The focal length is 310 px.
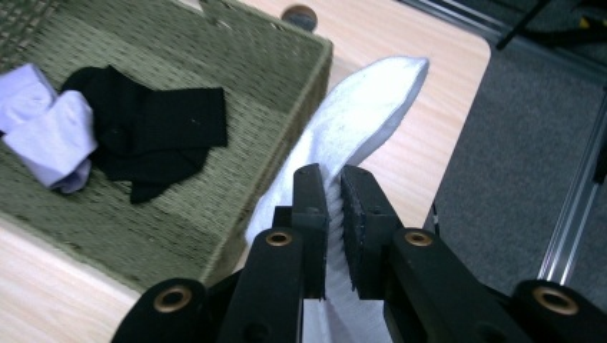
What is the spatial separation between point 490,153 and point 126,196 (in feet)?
3.376

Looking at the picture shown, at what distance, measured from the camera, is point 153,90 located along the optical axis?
0.373 metres

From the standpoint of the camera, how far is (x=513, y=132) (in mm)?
1007

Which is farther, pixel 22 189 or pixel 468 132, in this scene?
pixel 468 132

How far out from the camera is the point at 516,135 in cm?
100.5

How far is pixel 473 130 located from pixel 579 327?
1.096 meters

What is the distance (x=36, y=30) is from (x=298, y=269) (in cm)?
52.2

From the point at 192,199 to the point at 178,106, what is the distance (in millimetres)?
111

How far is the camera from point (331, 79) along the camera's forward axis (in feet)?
1.305

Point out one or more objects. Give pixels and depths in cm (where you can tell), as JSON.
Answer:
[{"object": "green wicker basket", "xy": [282, 73], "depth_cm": 38.0}, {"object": "white sock", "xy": [358, 117]}]

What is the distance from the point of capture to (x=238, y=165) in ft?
1.216

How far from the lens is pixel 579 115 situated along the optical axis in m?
1.018

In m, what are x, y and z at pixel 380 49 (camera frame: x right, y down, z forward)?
(0.101, -0.160, 0.405)

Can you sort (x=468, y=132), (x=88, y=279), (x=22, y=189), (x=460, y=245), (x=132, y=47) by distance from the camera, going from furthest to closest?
(x=468, y=132) > (x=460, y=245) > (x=132, y=47) > (x=88, y=279) > (x=22, y=189)

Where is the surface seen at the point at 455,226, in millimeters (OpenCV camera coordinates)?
(471, 171, 955)

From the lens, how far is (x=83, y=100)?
35.0 cm

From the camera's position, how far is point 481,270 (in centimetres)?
93.3

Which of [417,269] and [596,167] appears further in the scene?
[596,167]
